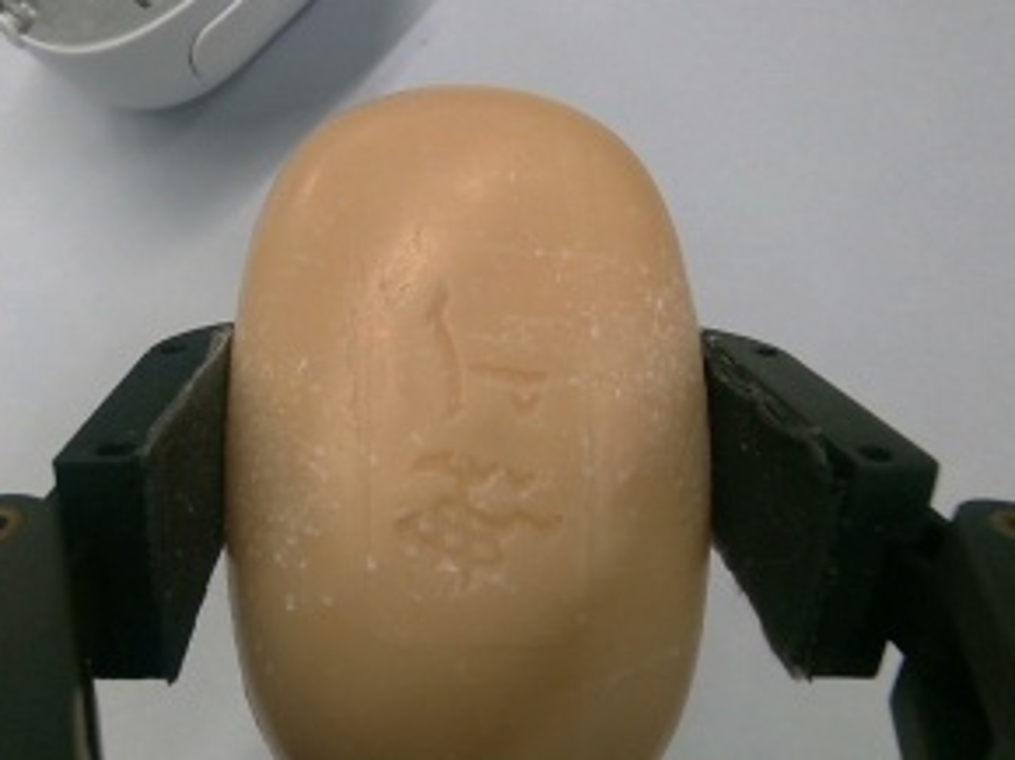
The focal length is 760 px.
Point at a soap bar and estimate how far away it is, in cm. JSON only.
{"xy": [467, 394], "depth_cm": 7.7}
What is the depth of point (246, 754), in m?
0.19
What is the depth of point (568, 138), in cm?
8.7
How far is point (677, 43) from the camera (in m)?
0.23
